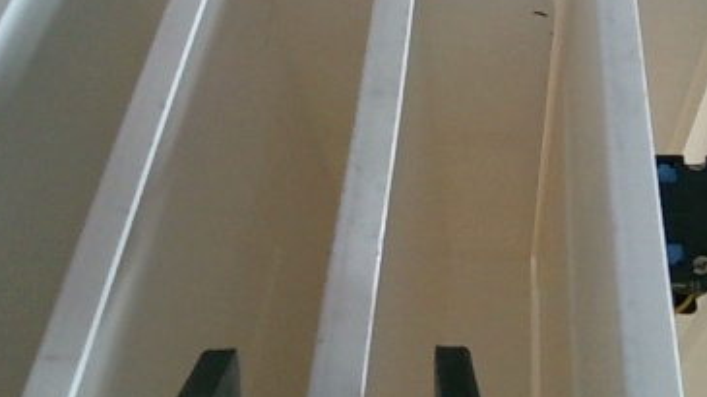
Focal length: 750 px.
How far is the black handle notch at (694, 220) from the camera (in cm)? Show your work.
Physical span ≈ 3.5 cm
Opposite edges: (688, 164), (702, 295)
Span in the image = √((702 - 688)² + (295 - 164)²) = 132 px
Distance = focal length · physical span / span in the image = 750 · 3.5 / 132 = 19.9 cm
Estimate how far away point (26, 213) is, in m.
0.246
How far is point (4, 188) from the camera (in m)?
0.238
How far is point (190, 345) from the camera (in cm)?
22.6
